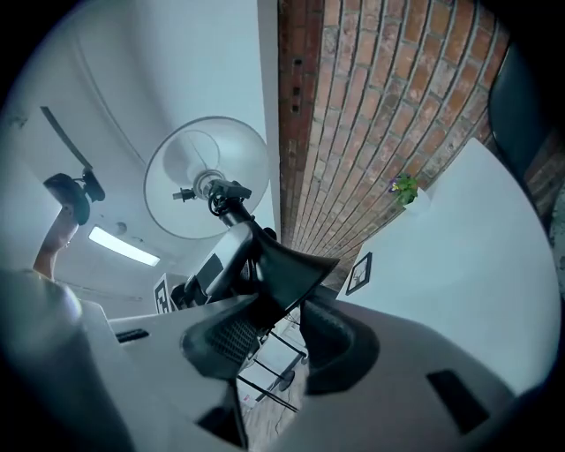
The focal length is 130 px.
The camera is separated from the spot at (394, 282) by 32 centimetres.
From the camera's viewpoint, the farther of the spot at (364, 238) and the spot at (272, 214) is the spot at (272, 214).
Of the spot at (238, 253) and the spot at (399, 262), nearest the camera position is the spot at (238, 253).
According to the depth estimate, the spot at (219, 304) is 8 centimetres from the camera.
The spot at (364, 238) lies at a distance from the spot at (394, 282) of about 52 centimetres.
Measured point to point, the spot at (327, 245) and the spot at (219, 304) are 119 centimetres apart.
